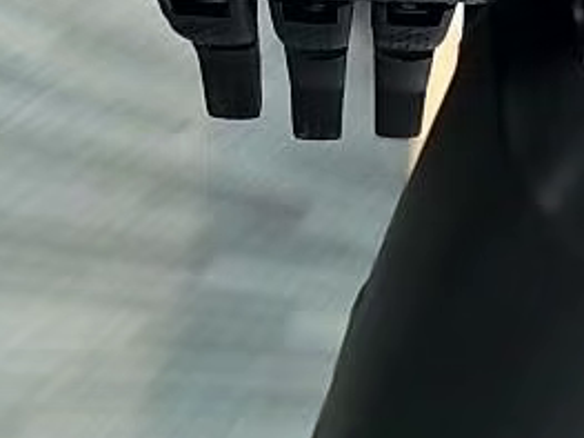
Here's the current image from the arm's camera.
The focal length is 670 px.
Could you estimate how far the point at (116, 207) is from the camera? The camera is 70.6 cm from the point at (116, 207).
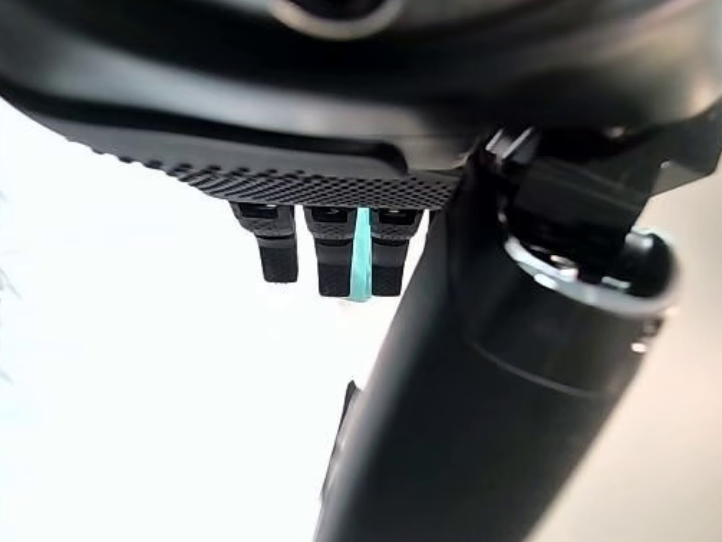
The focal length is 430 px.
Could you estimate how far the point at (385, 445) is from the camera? The camera is 7.0 cm from the point at (385, 445).
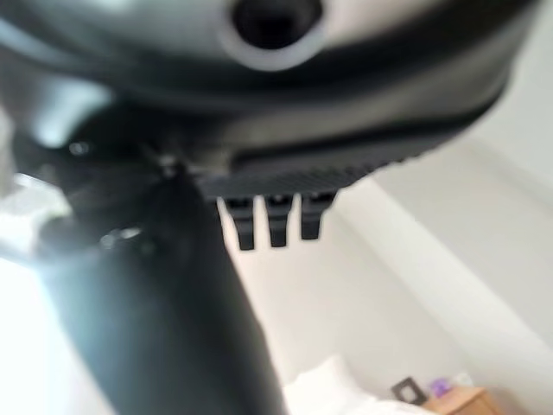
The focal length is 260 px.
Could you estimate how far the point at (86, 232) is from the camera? The camera is 5.2 cm from the point at (86, 232).
